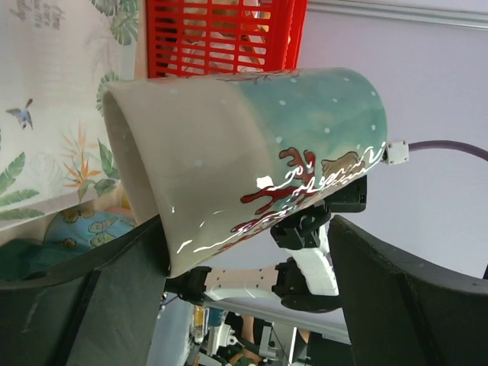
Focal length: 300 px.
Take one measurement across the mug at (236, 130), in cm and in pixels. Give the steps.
True span: about 15.2 cm
Edge pixels: (126, 188), (351, 70)
Apparent span = sqrt((351 - 126)^2 + (188 - 70)^2) = 254 px
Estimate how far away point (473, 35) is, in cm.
80.4
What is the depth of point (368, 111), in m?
0.17
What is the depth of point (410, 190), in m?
0.90
